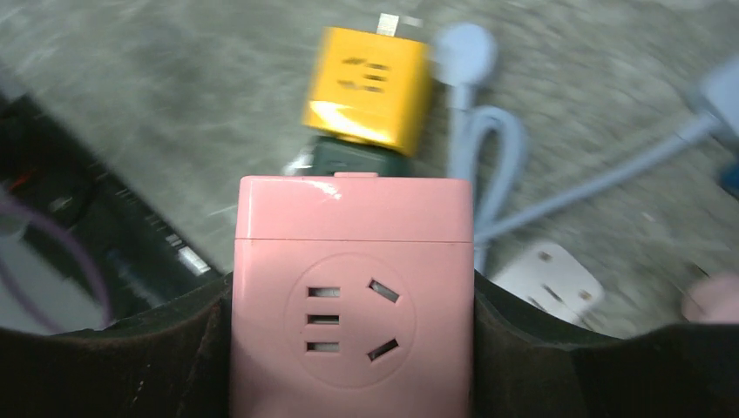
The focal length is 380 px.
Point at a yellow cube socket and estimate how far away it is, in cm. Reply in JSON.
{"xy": [370, 89], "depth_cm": 21.0}
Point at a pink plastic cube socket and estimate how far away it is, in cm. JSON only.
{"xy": [352, 326], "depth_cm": 8.7}
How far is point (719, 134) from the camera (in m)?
0.222
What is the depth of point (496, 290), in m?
0.098
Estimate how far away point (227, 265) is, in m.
0.330
